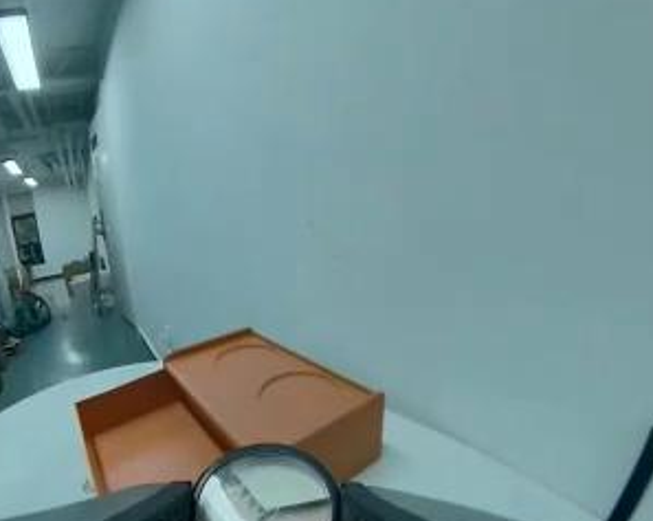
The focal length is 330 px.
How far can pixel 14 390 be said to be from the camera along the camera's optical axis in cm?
154.9

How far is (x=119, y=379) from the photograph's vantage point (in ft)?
1.505

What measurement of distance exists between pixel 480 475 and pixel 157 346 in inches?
78.01

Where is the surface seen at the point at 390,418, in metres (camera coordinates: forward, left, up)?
(0.379, -0.083, -0.190)

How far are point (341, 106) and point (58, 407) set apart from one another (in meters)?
0.591

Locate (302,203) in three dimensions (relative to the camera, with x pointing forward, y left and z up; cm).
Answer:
(51.8, 3.6, 8.9)

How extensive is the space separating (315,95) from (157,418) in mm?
485

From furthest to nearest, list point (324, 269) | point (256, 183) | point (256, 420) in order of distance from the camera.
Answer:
point (256, 183) > point (324, 269) > point (256, 420)

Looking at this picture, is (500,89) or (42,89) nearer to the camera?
(500,89)

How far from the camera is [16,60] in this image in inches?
61.08

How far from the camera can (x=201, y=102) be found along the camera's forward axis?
764 millimetres

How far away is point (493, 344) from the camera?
1.008 ft

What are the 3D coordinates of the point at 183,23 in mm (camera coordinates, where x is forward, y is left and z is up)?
(786, 354, 665)

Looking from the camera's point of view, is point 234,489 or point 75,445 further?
point 75,445

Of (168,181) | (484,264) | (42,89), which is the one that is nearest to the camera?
(484,264)

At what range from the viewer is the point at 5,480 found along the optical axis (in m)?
0.214

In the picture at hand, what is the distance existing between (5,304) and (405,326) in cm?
352.0

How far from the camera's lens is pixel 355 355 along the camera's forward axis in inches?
18.22

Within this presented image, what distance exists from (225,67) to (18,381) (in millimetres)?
2553

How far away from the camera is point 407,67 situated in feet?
1.120

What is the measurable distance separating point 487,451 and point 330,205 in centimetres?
35.8

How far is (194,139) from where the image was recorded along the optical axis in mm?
835

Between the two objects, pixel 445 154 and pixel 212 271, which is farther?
pixel 212 271
